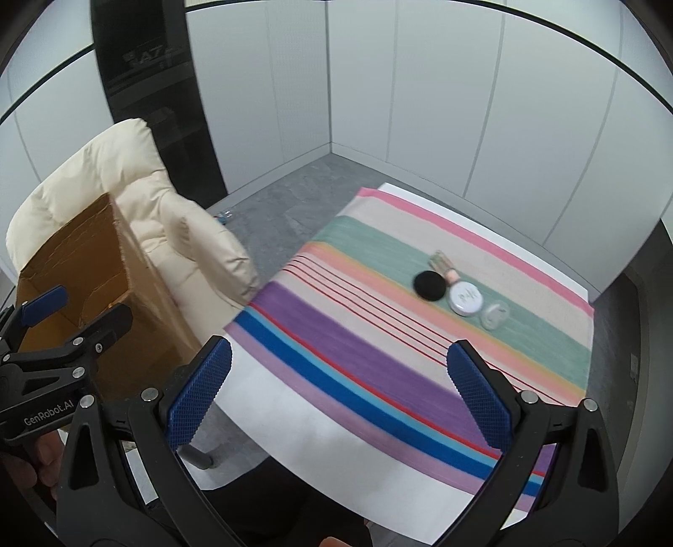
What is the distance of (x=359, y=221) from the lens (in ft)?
1.60

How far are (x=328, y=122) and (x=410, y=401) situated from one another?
1.56 metres

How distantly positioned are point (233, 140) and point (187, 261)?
82.3 centimetres

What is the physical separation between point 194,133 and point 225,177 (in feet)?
0.96

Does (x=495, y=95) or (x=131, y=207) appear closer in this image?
(x=131, y=207)

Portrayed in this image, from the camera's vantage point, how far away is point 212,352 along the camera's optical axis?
0.09 metres

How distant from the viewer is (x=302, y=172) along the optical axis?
144.6cm

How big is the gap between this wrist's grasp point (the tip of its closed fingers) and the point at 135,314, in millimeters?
214

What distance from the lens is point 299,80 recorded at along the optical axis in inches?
42.83

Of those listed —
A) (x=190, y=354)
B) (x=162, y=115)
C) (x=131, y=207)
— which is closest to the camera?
(x=190, y=354)

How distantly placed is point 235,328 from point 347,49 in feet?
4.54

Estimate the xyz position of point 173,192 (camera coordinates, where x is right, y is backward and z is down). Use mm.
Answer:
(-378, -493, -169)

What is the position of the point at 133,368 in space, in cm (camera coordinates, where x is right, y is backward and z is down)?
(-24.3, -21.8, 12.3)

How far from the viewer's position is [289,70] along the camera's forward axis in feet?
3.29

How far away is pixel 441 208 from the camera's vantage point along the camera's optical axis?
1.685 feet

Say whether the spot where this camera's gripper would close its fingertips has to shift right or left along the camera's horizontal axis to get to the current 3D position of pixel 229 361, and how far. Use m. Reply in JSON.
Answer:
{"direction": "left", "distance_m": 0.050}

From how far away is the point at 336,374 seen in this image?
311mm

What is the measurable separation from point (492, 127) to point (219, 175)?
4.091ft

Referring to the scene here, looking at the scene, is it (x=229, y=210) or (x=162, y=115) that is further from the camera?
(x=229, y=210)

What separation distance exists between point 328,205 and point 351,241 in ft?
2.74

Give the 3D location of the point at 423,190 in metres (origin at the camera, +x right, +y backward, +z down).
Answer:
(0.460, -1.304, -0.401)

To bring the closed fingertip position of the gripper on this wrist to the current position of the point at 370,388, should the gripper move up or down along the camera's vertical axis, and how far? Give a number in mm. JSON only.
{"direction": "down", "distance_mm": 118}

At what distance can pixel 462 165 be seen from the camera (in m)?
1.04

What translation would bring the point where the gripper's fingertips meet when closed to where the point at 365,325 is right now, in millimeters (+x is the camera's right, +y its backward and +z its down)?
(38, -224, 48)

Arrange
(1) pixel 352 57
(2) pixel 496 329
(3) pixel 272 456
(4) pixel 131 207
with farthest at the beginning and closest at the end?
(1) pixel 352 57, (4) pixel 131 207, (2) pixel 496 329, (3) pixel 272 456

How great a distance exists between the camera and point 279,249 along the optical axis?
1.07 m

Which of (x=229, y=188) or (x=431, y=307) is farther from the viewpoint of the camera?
(x=229, y=188)
